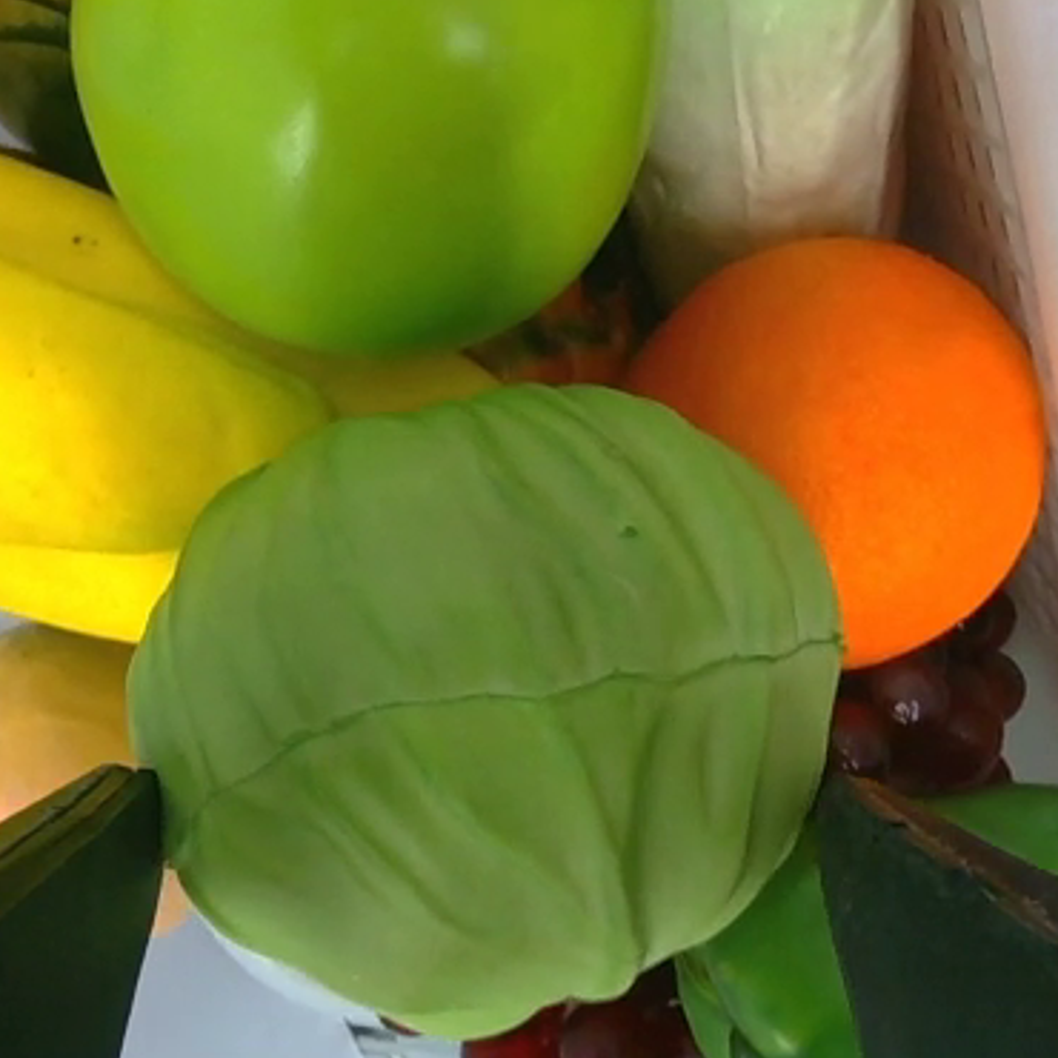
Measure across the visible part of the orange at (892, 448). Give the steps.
Physical span: about 6.9 cm
Endpoints: (744, 261), (1000, 584)
Span in the image = sqrt((1000 - 744)^2 + (584 - 261)^2) = 412 px
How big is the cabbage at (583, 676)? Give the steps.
Physical span: about 8.7 cm
Endpoints: (167, 802), (832, 601)
Span in the image = sqrt((832 - 167)^2 + (802 - 601)^2) = 695 px
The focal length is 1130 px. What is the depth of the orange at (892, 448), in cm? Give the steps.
Depth = focal length * physical span / span in the image = 1130 * 6.9 / 412 = 18.9 cm
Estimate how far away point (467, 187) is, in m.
0.137
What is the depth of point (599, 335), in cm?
21.9
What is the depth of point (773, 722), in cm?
14.0
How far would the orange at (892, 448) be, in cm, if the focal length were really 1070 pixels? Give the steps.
Depth = focal length * physical span / span in the image = 1070 * 6.9 / 412 = 17.9 cm
